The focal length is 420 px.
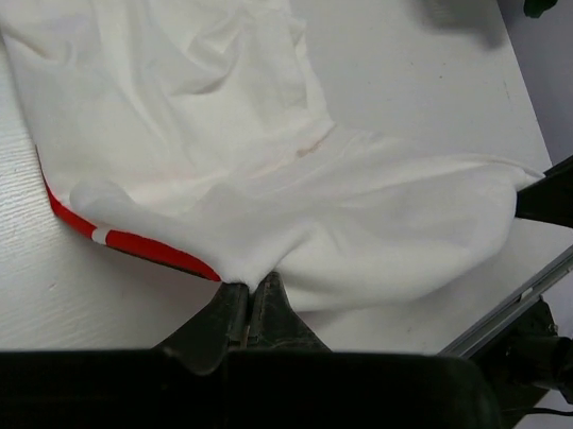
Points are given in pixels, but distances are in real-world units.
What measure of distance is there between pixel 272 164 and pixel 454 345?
0.306m

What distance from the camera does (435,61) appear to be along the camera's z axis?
1.792ft

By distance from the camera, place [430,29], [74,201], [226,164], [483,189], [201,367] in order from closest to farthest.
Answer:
[201,367], [483,189], [74,201], [226,164], [430,29]

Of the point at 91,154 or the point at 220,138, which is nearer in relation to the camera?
the point at 91,154

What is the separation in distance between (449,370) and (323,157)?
1.141 ft

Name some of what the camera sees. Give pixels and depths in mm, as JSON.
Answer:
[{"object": "table", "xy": [407, 70], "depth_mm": 516}]

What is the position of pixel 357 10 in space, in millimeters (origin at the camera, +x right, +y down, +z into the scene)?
(81, -233, 486)

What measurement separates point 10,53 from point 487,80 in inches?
22.58

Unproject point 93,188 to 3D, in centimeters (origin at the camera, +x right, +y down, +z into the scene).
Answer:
(-13.6, -1.8, 28.8)

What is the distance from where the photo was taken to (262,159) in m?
0.372

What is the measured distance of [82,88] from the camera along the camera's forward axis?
0.310m

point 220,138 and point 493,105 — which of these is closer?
point 220,138

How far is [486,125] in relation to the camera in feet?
1.911

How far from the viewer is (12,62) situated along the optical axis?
0.960ft

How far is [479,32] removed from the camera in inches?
23.94

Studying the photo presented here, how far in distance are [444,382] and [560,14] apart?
0.762 meters

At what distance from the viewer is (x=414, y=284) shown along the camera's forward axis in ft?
0.605

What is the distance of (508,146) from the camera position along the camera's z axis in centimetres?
60.3
